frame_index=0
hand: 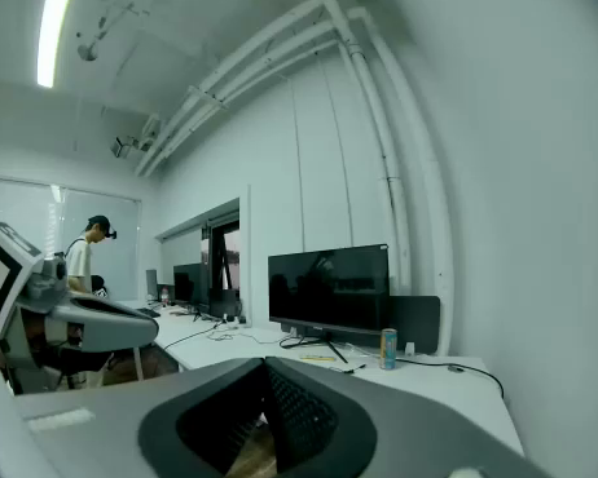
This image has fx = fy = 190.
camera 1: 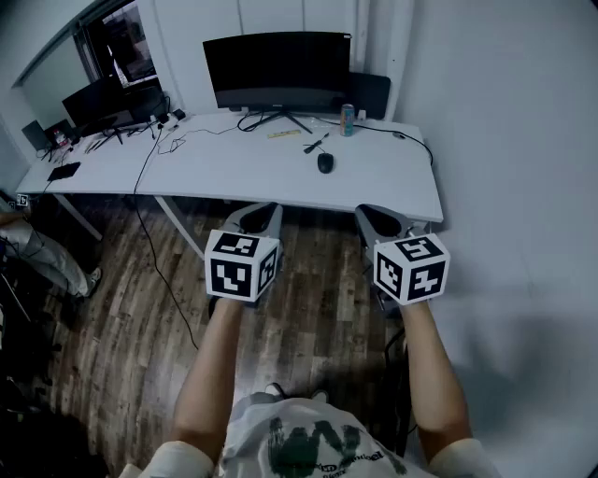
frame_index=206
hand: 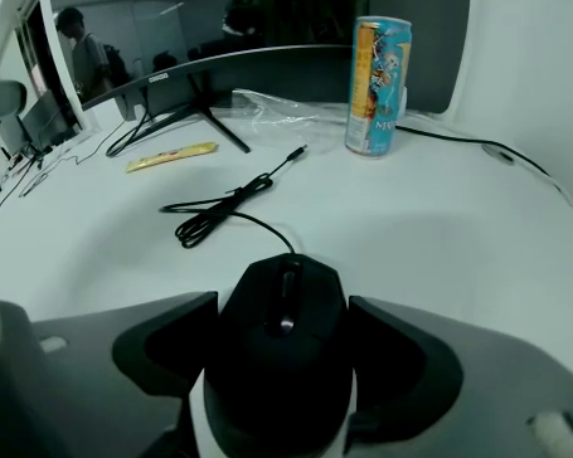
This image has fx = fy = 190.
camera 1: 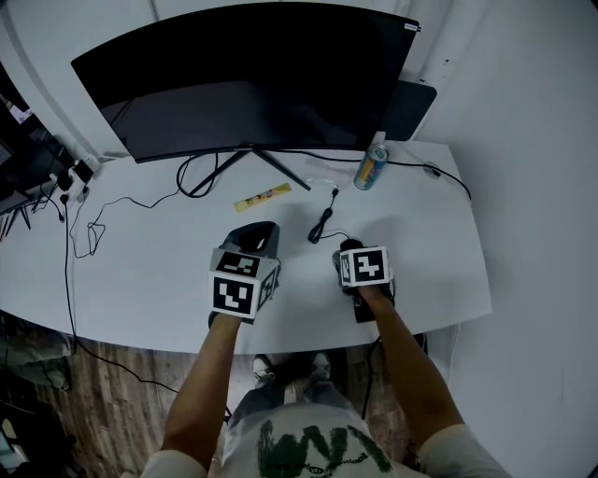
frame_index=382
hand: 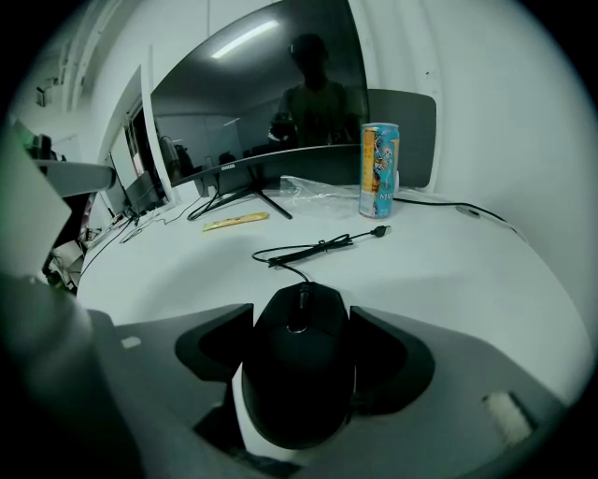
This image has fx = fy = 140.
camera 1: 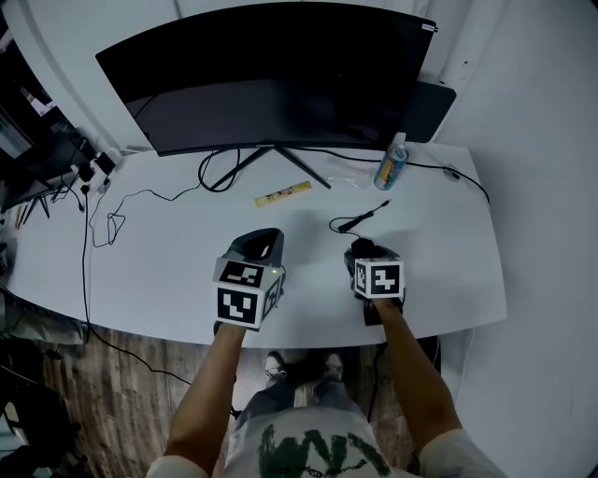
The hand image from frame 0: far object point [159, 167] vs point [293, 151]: point [159, 167]
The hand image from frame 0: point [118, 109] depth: 1.81 m
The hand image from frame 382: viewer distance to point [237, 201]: 0.39 m
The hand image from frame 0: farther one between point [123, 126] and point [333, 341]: point [123, 126]
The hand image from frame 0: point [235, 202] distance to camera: 1.64 m
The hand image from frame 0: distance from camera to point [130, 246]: 2.28 m
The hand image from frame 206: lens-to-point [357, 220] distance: 0.15 m
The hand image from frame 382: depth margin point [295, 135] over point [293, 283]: 0.09 m
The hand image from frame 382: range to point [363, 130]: 0.16 m
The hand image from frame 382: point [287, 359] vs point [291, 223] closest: point [287, 359]
